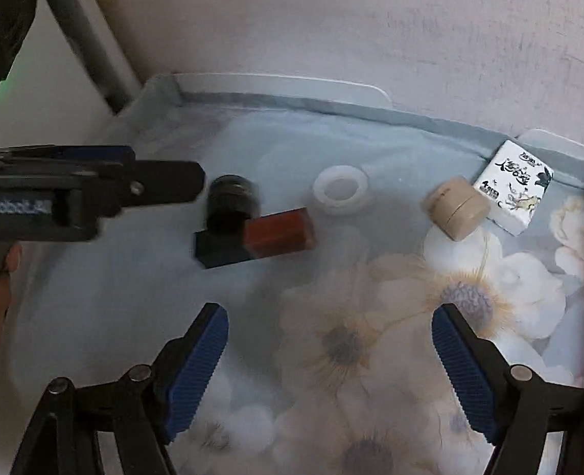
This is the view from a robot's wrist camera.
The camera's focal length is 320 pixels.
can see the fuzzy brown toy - no
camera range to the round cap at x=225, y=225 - 20.7 centimetres
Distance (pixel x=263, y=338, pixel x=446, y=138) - 19.5 centimetres
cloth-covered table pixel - x=148, y=286
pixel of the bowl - not in frame
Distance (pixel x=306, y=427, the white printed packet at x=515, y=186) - 19.9 centimetres
